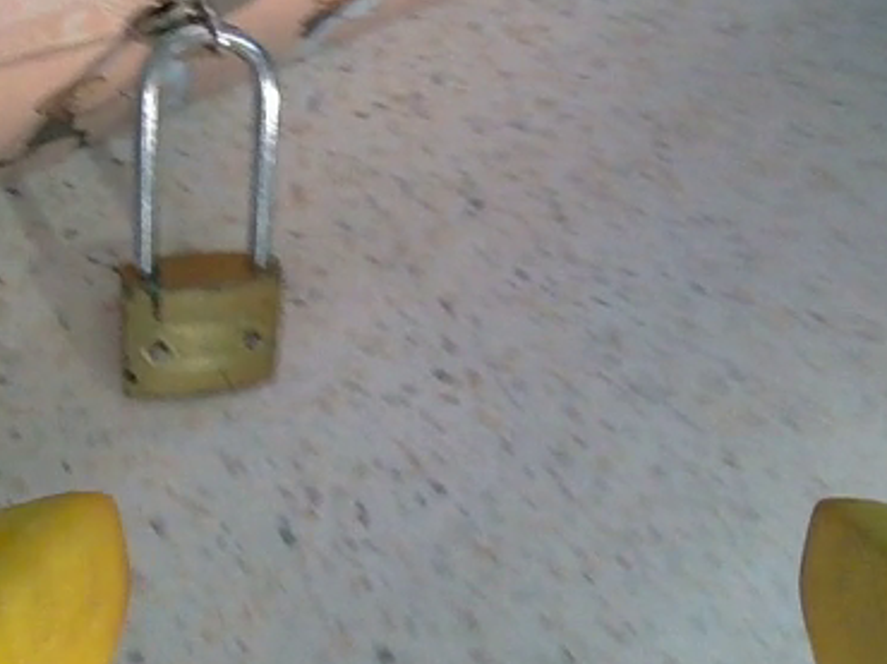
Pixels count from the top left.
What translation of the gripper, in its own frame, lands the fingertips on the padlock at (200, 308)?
Left by 1.9 inches, down by 0.9 inches, forward by 3.0 inches

